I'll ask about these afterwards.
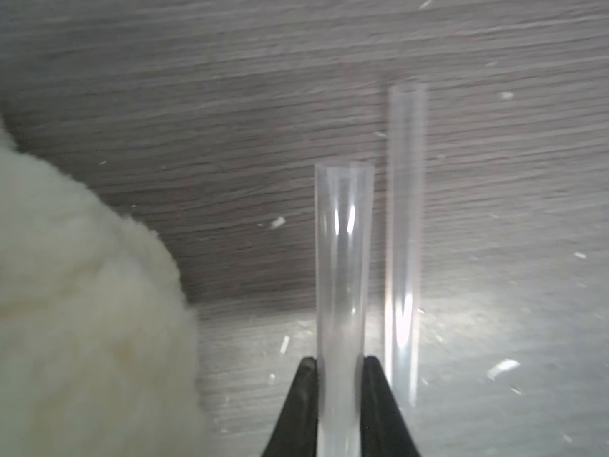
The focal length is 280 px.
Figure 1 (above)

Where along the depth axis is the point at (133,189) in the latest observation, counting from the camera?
It's roughly 0.135 m from the lens.

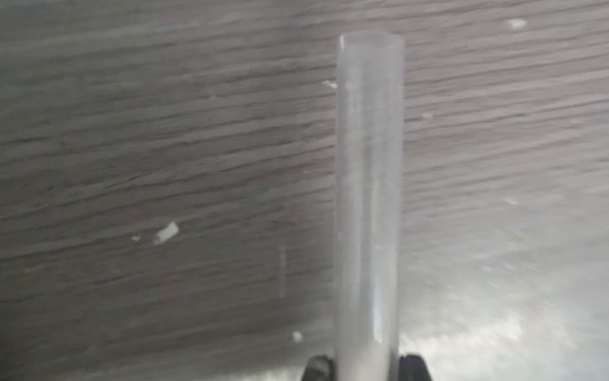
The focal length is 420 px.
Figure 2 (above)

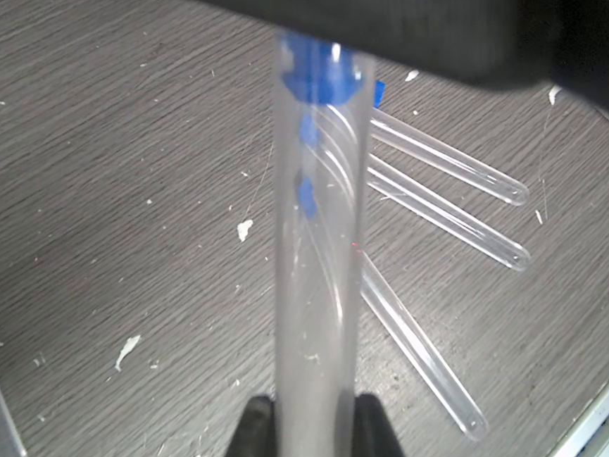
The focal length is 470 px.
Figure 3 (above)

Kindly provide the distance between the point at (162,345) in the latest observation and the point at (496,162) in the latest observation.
About 0.216 m, straight-line.

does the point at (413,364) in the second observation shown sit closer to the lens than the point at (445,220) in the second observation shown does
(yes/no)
Yes

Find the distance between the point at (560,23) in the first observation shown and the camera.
0.112 m from the camera.

